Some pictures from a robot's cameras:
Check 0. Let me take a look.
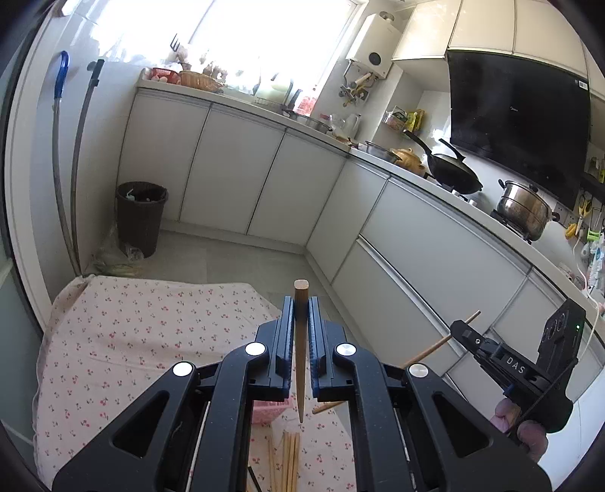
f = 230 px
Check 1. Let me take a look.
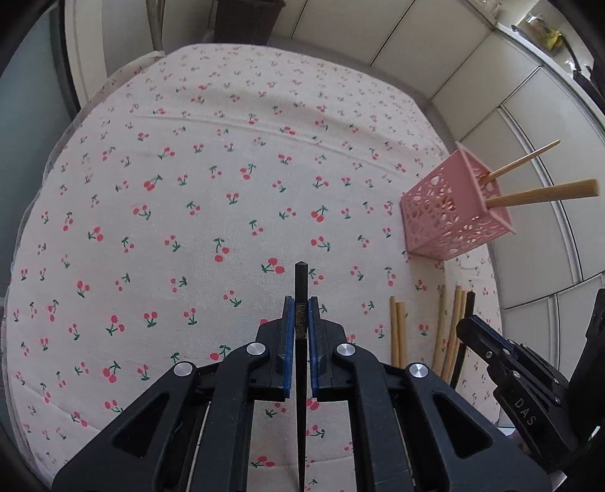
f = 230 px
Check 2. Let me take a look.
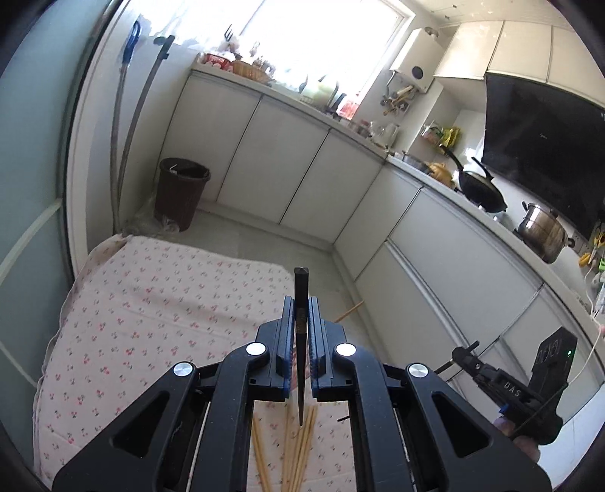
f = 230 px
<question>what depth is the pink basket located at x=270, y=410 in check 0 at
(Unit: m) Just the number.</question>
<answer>0.307</answer>
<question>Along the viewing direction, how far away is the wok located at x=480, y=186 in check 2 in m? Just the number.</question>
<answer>0.857</answer>
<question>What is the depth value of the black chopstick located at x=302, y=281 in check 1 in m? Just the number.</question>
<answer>0.128</answer>
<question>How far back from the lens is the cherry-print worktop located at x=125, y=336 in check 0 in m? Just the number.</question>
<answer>0.356</answer>
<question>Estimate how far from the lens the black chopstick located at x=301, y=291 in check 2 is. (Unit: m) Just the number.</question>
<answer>0.124</answer>
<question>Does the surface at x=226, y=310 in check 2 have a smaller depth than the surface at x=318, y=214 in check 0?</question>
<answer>Yes.</answer>
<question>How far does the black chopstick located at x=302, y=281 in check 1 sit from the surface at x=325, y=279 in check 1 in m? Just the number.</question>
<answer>0.062</answer>
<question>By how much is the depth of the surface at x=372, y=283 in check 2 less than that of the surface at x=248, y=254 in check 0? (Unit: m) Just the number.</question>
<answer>0.202</answer>
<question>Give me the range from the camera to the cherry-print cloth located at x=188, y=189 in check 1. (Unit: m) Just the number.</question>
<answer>0.176</answer>
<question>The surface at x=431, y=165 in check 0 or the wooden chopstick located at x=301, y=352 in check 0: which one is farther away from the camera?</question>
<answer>surface at x=431, y=165 in check 0</answer>
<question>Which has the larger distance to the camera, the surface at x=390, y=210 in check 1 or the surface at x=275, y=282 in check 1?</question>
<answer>surface at x=390, y=210 in check 1</answer>
